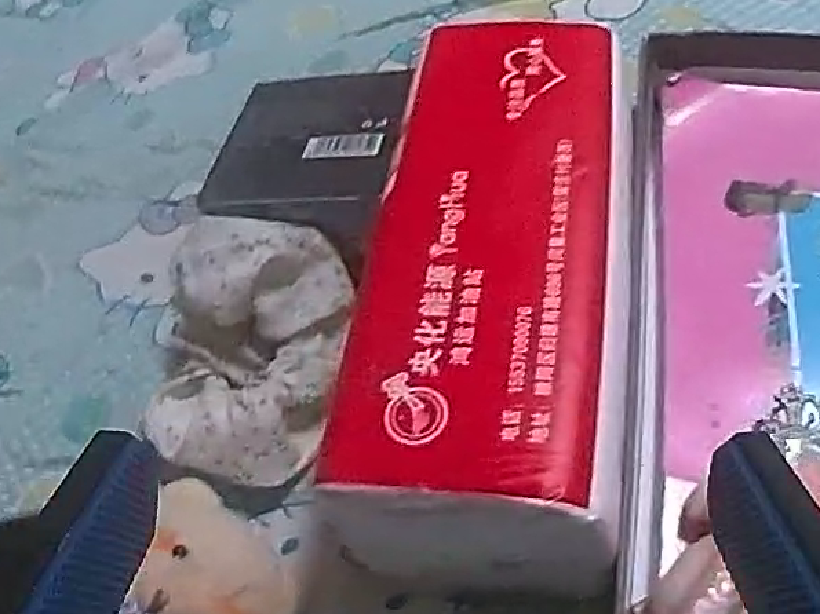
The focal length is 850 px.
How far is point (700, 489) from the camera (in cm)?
25.0
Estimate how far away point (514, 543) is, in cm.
21.2
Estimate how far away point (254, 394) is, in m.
0.282
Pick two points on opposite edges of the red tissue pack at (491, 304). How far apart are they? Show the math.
Real size ≈ 7.4 cm
Endpoints: (359, 297), (626, 313)
Size in the image = sqrt((626 - 359)^2 + (313 - 297)^2) = 267 px
